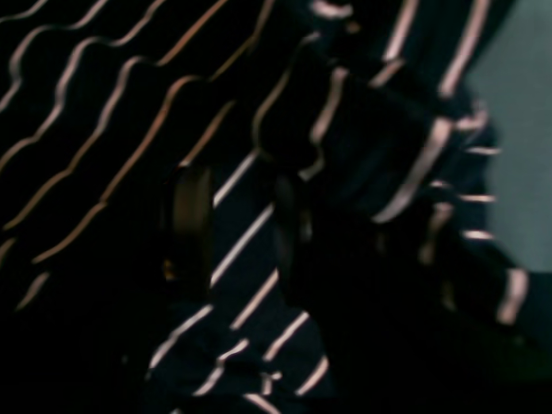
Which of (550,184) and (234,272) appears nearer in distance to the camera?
(234,272)

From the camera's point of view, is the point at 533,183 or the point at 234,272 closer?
the point at 234,272

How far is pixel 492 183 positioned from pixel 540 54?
0.252 ft

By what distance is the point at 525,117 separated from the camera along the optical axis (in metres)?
0.190

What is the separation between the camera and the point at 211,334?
0.501ft

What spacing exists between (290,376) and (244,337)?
0.030 m

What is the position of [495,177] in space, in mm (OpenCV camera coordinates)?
(121, -16, 189)

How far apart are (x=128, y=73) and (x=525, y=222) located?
235mm

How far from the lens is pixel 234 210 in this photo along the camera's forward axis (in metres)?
0.154

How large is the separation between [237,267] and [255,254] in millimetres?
11

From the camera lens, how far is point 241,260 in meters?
0.156

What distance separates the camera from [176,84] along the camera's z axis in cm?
15.8

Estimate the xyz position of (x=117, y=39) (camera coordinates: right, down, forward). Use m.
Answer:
(-0.089, -0.094, 0.166)

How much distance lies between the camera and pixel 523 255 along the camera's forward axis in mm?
191

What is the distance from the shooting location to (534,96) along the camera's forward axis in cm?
19.1

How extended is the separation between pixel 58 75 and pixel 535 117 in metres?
0.267

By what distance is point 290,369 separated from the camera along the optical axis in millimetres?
159

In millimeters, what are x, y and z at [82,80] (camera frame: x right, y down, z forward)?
(-107, -70, 163)

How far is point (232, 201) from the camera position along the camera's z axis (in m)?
0.154

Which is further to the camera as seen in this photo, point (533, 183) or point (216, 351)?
point (533, 183)

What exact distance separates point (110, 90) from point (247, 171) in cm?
9.0
